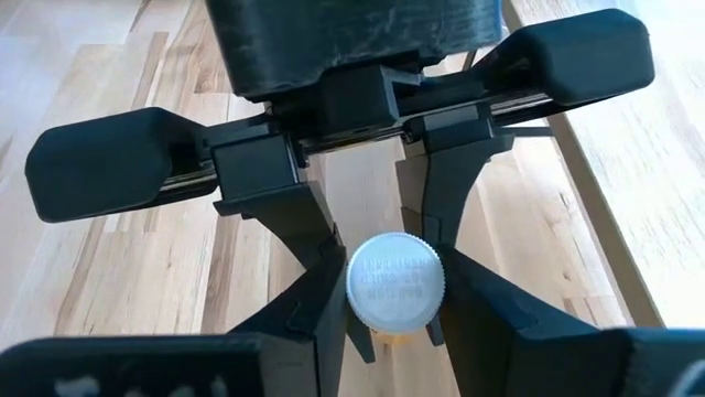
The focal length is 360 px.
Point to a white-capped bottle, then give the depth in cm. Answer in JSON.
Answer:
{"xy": [393, 279], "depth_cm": 9.2}

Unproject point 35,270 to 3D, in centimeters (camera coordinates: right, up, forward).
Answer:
(-23.8, -5.3, 26.0)

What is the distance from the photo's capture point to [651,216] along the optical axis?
14.0 cm

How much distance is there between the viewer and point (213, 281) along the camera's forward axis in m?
0.264

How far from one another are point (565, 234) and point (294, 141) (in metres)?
0.274

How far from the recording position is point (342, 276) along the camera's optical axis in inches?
3.40

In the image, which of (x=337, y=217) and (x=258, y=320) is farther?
(x=337, y=217)

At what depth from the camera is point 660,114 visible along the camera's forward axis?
170 millimetres

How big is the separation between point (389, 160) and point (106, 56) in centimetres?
32.3

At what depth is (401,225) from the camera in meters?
0.296

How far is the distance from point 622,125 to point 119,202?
202 mm

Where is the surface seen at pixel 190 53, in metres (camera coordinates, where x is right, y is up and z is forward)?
(-0.186, 0.159, 0.388)

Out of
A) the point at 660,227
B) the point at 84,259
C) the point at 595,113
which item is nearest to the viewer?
the point at 660,227

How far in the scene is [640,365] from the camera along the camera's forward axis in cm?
3.6

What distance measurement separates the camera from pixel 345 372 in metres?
0.239

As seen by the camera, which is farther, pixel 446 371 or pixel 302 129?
pixel 446 371

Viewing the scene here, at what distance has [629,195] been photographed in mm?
145

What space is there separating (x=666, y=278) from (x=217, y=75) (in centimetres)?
39.0
